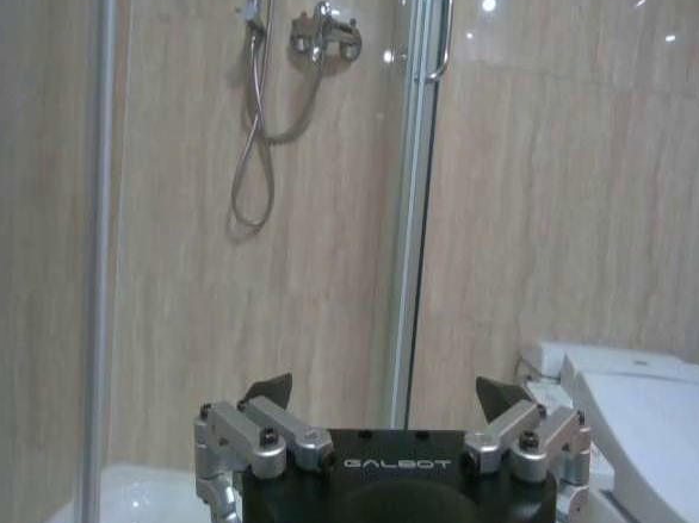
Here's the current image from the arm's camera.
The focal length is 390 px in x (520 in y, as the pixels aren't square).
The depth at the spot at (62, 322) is three feet.
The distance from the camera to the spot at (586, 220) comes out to four feet.
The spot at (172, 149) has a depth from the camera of four feet.
